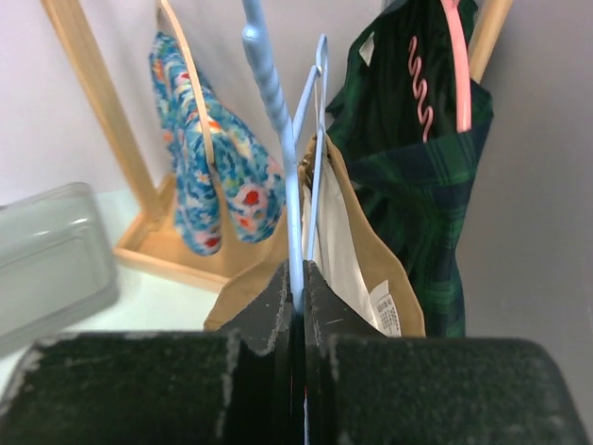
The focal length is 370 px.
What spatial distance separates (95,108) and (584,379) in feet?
2.40

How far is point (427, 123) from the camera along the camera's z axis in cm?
40.6

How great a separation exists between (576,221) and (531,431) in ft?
1.31

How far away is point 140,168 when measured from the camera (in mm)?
702

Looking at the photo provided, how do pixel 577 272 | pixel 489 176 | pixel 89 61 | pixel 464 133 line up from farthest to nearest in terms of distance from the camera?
pixel 89 61
pixel 489 176
pixel 577 272
pixel 464 133

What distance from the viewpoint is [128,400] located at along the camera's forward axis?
0.099 feet

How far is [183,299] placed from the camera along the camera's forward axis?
70.9cm

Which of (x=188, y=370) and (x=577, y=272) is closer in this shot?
(x=188, y=370)

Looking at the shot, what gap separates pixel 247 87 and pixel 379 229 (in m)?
0.40

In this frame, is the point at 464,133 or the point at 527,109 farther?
the point at 527,109

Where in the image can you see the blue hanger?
[278, 101]

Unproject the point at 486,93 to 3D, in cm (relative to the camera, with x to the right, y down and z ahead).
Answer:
(16.7, -11.3, 31.9)

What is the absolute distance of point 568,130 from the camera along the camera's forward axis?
1.076ft

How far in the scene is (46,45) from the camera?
621 millimetres

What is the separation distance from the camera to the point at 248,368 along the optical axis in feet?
0.14

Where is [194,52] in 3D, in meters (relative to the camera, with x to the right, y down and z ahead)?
(-0.180, -0.302, 0.654)

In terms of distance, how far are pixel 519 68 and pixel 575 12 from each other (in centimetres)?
6.5

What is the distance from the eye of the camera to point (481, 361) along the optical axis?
1.25 inches
